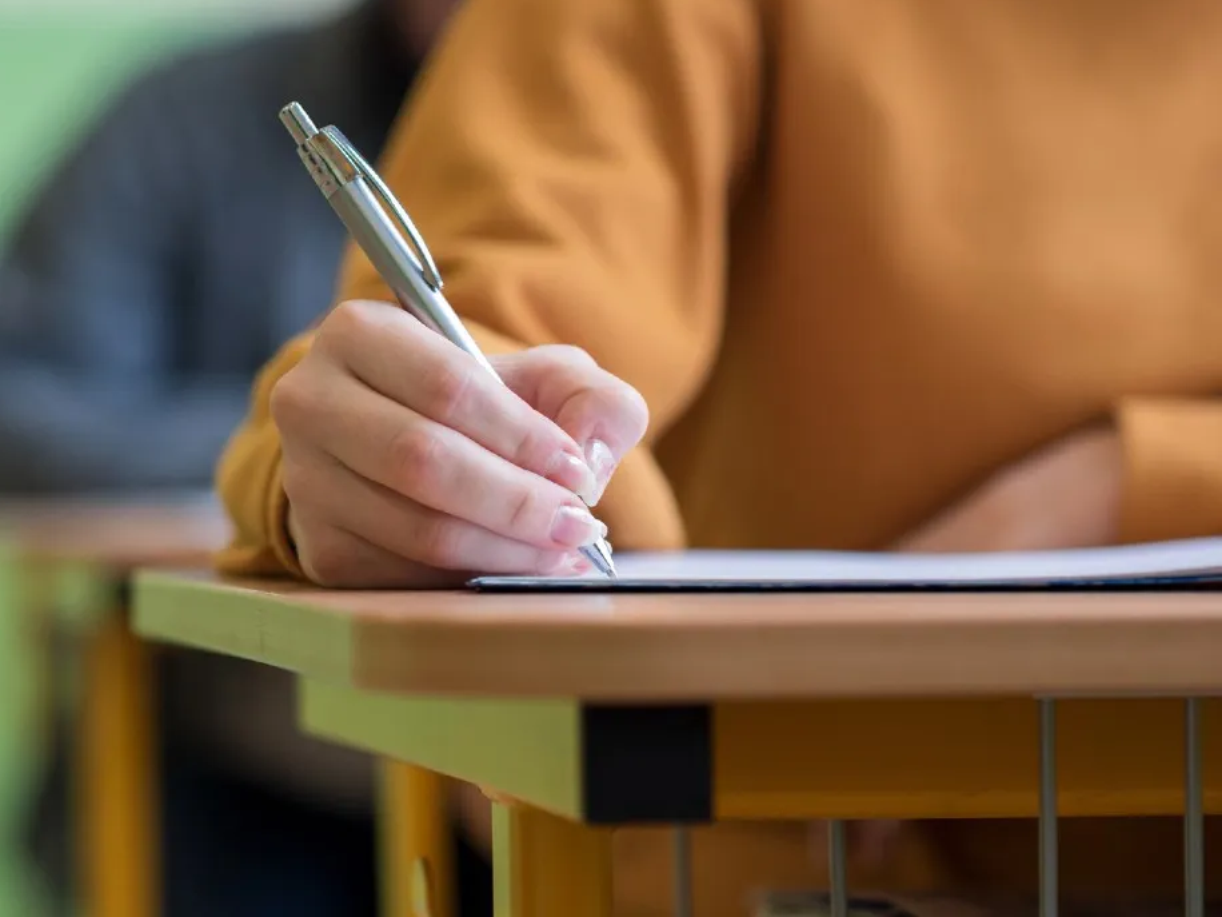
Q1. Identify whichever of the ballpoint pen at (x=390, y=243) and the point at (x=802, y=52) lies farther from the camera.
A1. The point at (x=802, y=52) is deeper.

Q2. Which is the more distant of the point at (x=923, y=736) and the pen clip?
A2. The pen clip is the more distant one.

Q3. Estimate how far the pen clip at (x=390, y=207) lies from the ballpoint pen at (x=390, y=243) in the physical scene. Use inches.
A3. Just about 0.5 inches.

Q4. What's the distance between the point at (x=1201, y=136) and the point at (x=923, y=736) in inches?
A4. Close to 15.4 inches.

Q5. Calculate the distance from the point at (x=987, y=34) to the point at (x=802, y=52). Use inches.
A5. It's about 2.1 inches.

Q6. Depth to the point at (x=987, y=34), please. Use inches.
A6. About 35.1 inches.

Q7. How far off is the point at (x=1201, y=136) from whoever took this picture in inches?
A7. I'd estimate 34.8 inches.

